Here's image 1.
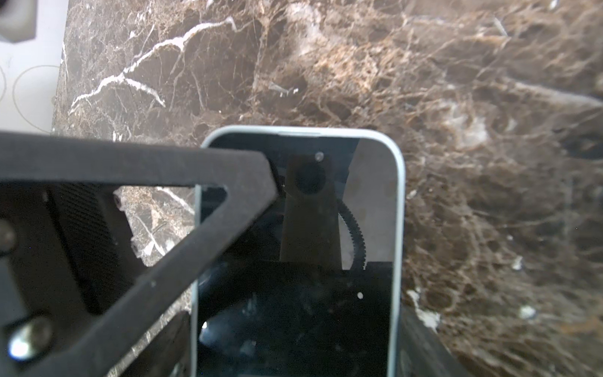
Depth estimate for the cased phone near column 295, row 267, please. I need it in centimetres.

roughly 8.8 centimetres

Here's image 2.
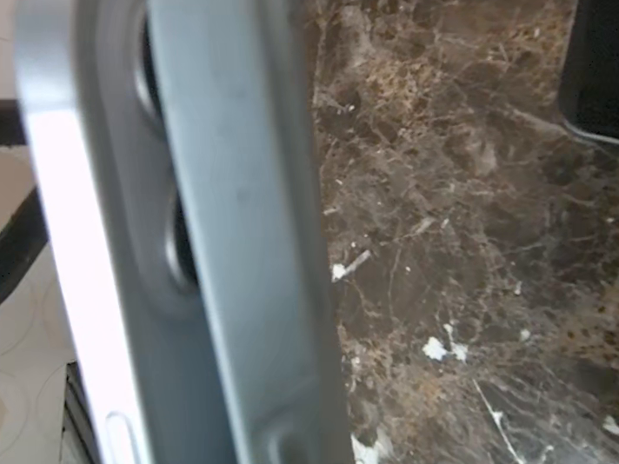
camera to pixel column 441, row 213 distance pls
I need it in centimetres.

roughly 21.8 centimetres

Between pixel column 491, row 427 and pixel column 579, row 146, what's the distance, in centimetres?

roughly 9.1 centimetres

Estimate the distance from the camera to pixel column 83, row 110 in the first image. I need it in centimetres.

roughly 28.8 centimetres

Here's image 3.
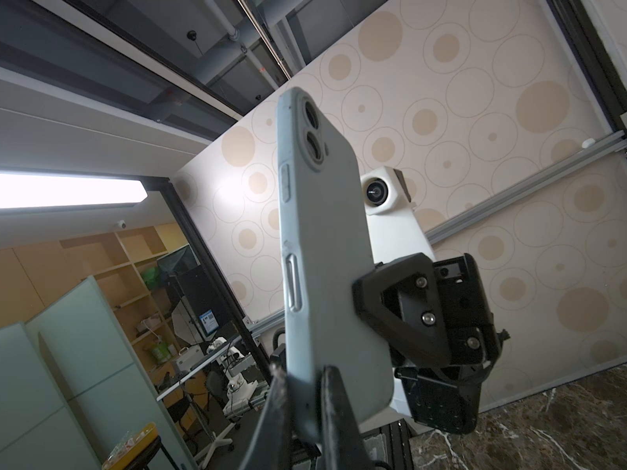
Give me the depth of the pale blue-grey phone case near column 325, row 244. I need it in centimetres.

roughly 12.3 centimetres

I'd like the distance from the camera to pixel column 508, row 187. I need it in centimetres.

roughly 64.3 centimetres

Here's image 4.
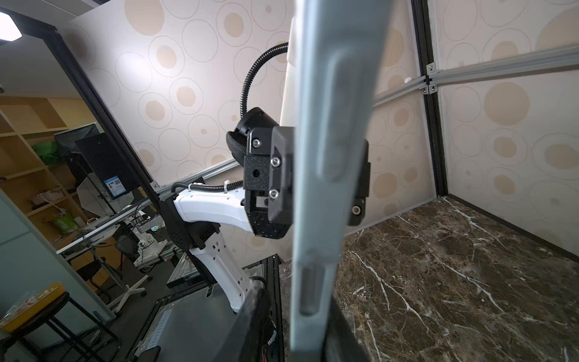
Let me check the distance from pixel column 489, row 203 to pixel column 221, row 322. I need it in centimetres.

roughly 95.7 centimetres

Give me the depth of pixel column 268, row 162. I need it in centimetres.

roughly 16.3 centimetres

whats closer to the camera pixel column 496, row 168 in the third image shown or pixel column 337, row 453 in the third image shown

pixel column 337, row 453 in the third image shown

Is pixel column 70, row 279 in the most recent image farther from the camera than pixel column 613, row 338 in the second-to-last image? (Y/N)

Y

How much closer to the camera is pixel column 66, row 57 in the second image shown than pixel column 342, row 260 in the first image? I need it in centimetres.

3.5 centimetres

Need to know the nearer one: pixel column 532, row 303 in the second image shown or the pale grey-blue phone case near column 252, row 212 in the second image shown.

the pale grey-blue phone case near column 252, row 212 in the second image shown

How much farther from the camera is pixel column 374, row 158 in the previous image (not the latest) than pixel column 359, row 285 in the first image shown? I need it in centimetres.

59.6 centimetres

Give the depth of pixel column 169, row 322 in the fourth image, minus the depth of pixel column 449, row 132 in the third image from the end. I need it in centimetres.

55.6 centimetres

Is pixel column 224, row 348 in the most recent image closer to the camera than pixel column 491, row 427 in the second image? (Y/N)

Y

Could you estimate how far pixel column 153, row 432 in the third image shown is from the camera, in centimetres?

roughly 195.3 centimetres

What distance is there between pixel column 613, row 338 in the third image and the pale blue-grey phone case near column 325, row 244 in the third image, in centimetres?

roughly 91.2 centimetres

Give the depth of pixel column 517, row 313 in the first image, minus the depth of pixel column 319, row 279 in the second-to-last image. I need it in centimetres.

-2.9 centimetres

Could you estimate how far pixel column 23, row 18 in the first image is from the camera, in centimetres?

roughly 9.1 centimetres

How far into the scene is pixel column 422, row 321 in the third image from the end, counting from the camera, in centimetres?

roughly 22.6 centimetres

